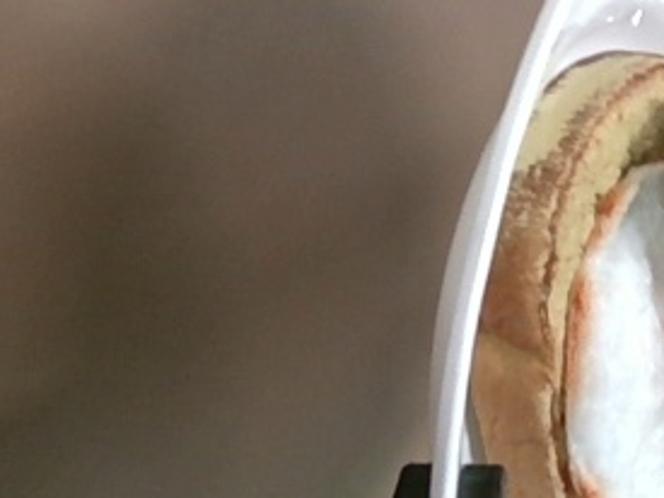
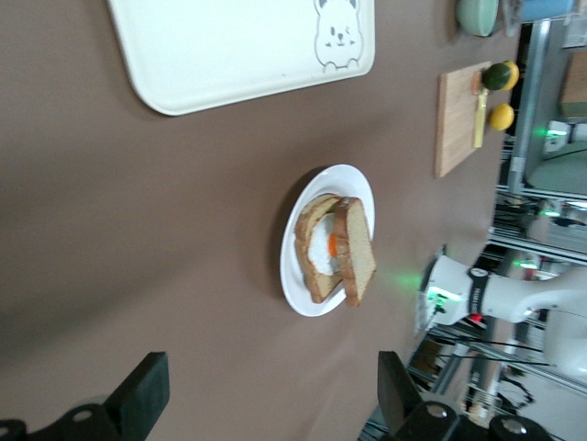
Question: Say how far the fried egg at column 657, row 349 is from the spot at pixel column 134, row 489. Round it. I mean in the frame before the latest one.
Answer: 6 inches

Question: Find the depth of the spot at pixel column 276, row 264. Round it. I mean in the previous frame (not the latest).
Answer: 12 inches

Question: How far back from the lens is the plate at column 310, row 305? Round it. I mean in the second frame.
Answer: 20 inches

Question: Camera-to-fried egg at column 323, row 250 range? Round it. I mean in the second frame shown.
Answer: 19 inches

